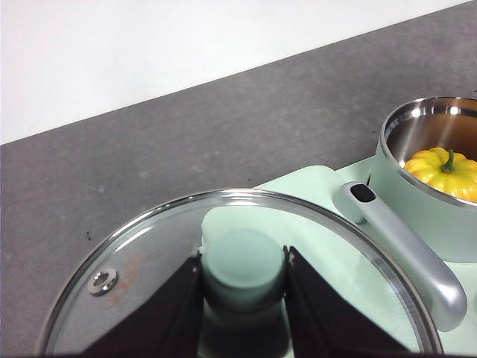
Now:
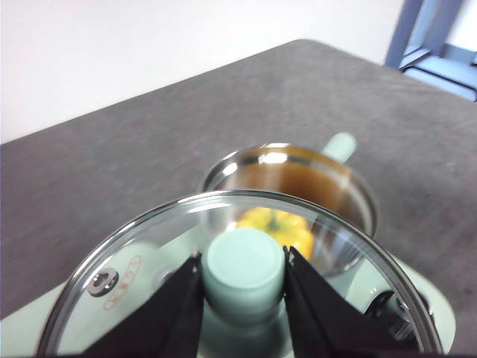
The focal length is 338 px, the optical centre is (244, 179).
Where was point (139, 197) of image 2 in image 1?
[304, 138]
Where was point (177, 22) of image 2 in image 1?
out of view
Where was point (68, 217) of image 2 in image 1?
[249, 146]
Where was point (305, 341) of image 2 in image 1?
on the gripper
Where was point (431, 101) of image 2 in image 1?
out of view
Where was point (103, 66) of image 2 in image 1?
[283, 22]
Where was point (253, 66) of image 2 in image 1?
[422, 26]
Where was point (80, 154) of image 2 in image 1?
[256, 98]
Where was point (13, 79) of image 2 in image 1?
[216, 31]
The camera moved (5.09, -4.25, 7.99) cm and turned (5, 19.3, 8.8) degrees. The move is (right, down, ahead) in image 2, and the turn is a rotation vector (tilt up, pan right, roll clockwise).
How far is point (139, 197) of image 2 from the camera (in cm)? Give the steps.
Same point in image 1: (304, 138)
Lens distortion: small
Corrected for the turn = (304, 138) rotated by (-5, -19.3, -8.8) degrees = (185, 168)
Parallax in x = 185 - 139 = 46 px
Pixels from centre = 185 - 244 = -59 px
Depth = (focal length * move right - pixels from centre * move ahead) / parallax = (338 * 5.09 - (-59) * 7.99) / 46 = (1720.42 - (-471.41)) / 46 = 2191.83 / 46 = 47.6 cm
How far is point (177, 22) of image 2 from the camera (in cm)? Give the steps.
Same point in image 1: out of view, so can't triangulate
Depth by eye ~ 66.6 cm
